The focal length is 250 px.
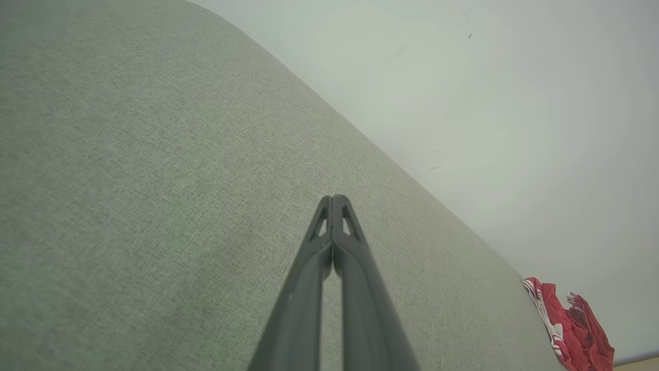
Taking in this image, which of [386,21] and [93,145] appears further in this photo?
[386,21]

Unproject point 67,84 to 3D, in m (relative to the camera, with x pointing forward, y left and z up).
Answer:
(0.174, 0.192, 0.082)

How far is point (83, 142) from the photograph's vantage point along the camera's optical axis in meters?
0.158

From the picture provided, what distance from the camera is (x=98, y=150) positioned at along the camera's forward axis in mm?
160

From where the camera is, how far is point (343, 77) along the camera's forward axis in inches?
23.04

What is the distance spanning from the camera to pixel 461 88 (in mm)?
552

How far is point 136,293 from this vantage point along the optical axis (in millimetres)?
135

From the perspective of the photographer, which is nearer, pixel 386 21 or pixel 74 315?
pixel 74 315

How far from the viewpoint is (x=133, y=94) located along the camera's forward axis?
0.201 meters

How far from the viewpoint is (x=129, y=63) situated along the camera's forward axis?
0.721 feet

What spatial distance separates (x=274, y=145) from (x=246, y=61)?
0.172 m

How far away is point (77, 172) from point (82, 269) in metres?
0.061

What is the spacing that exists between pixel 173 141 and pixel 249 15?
1.646 feet

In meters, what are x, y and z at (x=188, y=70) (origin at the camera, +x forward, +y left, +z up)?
(0.259, 0.148, 0.132)

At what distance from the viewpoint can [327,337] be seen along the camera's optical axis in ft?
0.607

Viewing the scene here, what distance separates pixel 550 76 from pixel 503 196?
303 mm

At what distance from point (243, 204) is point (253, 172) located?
37 mm

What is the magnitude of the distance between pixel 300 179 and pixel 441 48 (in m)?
0.472

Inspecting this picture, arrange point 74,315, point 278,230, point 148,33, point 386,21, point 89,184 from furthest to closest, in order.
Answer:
point 386,21
point 148,33
point 278,230
point 89,184
point 74,315

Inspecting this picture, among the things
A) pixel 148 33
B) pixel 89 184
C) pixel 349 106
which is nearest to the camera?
pixel 89 184

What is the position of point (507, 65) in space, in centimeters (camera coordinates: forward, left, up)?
(51.3, -37.3, 27.4)

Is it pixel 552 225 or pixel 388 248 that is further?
pixel 552 225

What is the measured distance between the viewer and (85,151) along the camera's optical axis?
0.156 metres
